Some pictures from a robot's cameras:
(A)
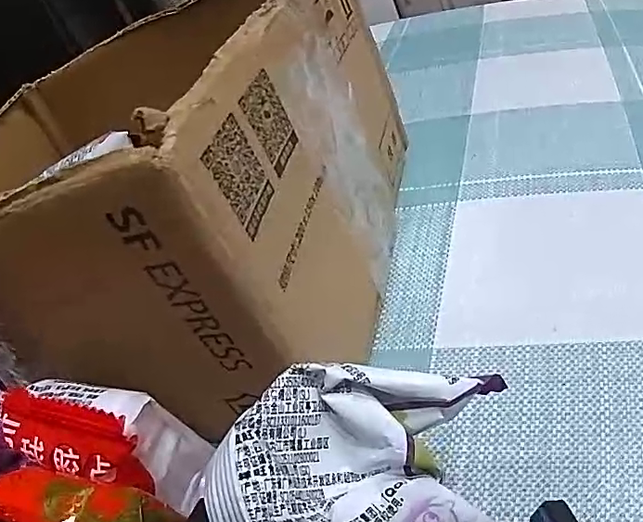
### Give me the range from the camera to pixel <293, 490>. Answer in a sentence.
The estimated depth of pixel <293, 490> from the camera is 4.1in.

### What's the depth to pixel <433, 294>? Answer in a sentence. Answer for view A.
Along the camera's viewing axis, pixel <433, 294> is 8.4in out.

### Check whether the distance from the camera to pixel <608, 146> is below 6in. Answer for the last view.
No

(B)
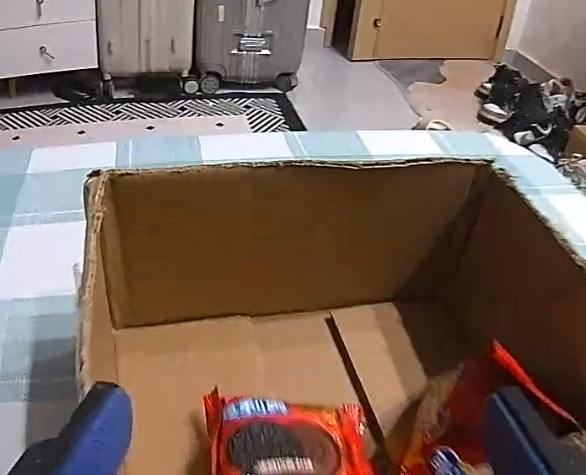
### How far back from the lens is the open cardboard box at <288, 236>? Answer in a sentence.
From the lens, the open cardboard box at <288, 236> is about 12.2in away.

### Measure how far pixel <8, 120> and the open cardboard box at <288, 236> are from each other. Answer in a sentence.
The straight-line distance between pixel <8, 120> and the open cardboard box at <288, 236> is 60.6in.

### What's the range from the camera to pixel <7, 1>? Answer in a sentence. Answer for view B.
Relative to the camera, pixel <7, 1> sits at a depth of 52.8in.

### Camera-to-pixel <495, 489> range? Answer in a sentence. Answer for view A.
The range from the camera to pixel <495, 489> is 5.7in.

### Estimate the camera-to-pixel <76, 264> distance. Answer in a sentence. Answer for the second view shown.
The z-distance from the camera to pixel <76, 264> is 15.4in.

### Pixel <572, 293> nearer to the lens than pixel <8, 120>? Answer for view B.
Yes

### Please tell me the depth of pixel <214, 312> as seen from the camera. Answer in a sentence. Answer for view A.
Pixel <214, 312> lies at roughly 5.4in from the camera.

